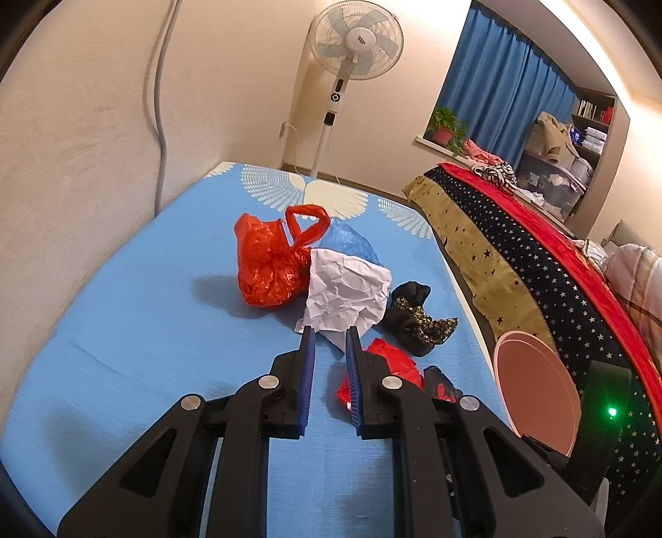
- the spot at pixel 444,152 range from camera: 140.7 cm
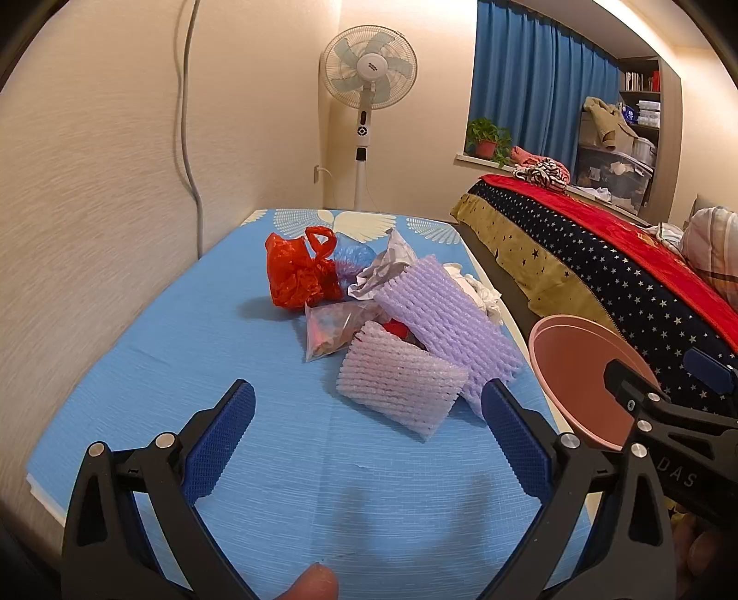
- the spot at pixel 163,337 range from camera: 25.0 cm
